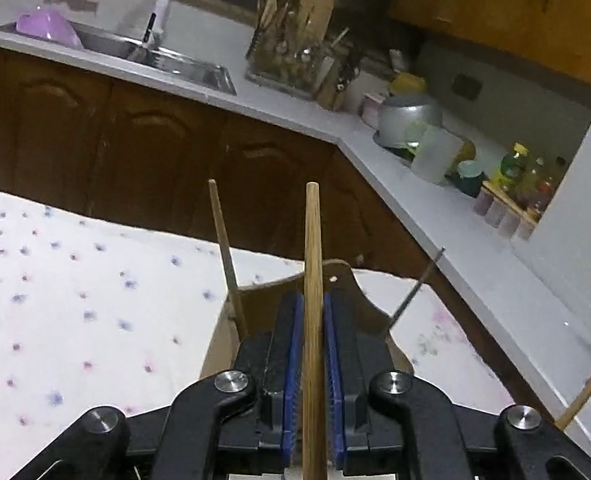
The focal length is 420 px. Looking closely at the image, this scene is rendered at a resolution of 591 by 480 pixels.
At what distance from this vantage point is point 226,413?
0.077 m

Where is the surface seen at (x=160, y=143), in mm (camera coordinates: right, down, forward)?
(-402, -278, 1193)

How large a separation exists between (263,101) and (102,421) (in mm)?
1343

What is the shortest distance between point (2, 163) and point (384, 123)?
127.4 centimetres

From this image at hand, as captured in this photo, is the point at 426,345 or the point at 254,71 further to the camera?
the point at 254,71

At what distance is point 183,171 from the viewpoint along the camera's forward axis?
125.7 centimetres

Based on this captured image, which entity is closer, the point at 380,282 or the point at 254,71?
the point at 380,282

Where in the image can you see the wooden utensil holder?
[219,347]

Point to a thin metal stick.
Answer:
[416,288]

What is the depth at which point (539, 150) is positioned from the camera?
1.203m

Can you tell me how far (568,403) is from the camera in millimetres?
482

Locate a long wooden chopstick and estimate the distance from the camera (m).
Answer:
(312, 237), 0.144 m

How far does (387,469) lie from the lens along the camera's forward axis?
0.234 feet

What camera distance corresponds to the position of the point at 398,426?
7.3cm

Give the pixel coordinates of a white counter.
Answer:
(466, 224)

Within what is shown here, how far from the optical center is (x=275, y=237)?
146.8cm

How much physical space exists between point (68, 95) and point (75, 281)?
86.6 cm

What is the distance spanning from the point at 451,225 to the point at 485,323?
14.36 inches

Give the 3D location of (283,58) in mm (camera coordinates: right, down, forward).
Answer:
(-48, -673, 1483)

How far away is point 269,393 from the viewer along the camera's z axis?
8.0 cm

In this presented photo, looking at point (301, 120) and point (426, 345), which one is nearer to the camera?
point (426, 345)

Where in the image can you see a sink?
[164,59]
